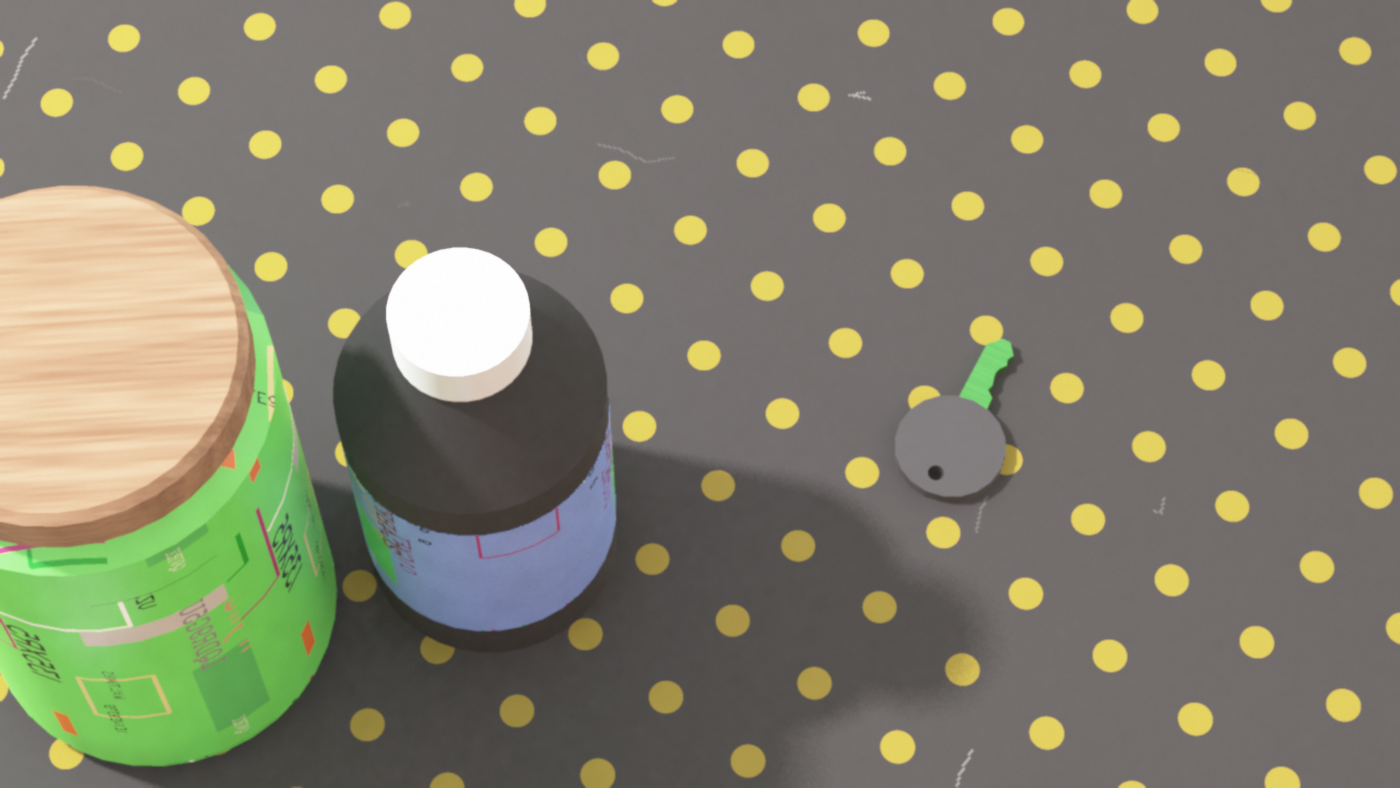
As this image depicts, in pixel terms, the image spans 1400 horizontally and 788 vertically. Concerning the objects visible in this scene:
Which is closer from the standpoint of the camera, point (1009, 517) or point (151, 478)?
point (151, 478)

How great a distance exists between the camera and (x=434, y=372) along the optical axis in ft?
2.224

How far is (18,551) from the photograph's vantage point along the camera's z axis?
65.5 centimetres

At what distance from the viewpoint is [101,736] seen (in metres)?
0.749

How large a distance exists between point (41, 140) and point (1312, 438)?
0.335 metres

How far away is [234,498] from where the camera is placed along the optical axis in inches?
26.20

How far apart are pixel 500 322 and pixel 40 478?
0.335ft

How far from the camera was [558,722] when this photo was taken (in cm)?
77.6

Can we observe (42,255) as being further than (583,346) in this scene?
No

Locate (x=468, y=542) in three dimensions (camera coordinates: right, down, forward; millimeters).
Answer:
(-51, 33, 720)

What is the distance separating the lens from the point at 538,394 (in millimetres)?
699

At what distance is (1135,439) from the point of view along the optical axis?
0.807m

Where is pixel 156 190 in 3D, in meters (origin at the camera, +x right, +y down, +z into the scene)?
(-0.140, -0.053, 0.838)

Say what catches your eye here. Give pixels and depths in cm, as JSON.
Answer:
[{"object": "jar", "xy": [147, 487], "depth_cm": 64.3}]

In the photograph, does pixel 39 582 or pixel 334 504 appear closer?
pixel 39 582

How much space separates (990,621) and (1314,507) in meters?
0.086

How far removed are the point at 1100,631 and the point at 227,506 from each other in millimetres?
231

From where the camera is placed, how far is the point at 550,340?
70.5cm
